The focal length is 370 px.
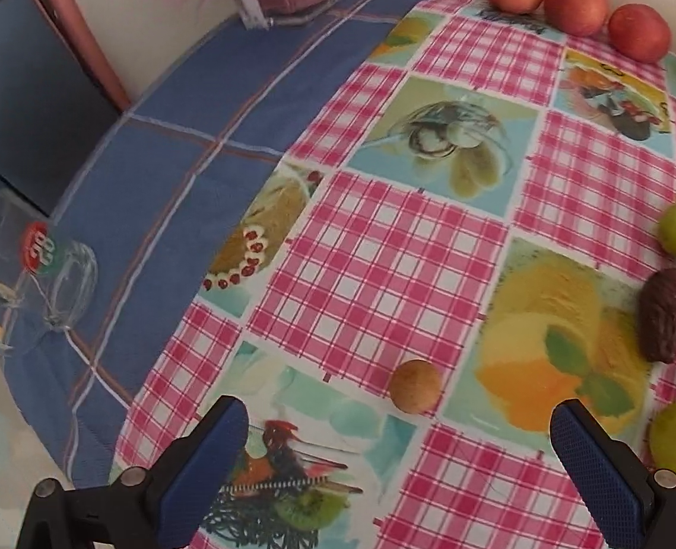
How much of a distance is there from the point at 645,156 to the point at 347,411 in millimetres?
292

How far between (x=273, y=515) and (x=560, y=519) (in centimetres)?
15.6

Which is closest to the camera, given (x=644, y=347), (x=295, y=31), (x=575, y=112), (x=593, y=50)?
(x=644, y=347)

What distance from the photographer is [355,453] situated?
176 mm

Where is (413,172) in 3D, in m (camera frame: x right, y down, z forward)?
(0.050, -0.071, 0.239)

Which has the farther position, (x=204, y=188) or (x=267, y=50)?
(x=267, y=50)

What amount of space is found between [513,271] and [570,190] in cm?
8.0

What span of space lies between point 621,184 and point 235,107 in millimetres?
339

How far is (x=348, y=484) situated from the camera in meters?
0.17

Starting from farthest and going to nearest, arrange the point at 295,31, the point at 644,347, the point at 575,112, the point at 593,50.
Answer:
the point at 295,31, the point at 593,50, the point at 575,112, the point at 644,347

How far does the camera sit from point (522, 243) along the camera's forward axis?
20.1 cm

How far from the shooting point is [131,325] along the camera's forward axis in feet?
0.80

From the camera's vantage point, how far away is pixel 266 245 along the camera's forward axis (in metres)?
0.24

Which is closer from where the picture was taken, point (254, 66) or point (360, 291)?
point (360, 291)

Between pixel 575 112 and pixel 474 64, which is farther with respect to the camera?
pixel 474 64

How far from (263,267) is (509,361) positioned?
0.16 m

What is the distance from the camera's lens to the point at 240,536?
0.531ft

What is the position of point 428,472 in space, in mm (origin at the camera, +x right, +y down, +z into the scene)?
(44, 102, 164)

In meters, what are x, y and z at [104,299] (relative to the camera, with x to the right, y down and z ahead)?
(-0.199, 0.017, 0.262)

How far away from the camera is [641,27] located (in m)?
0.21

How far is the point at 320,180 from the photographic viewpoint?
0.25 meters

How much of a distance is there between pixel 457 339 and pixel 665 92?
355 millimetres

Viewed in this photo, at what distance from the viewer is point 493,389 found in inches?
6.83
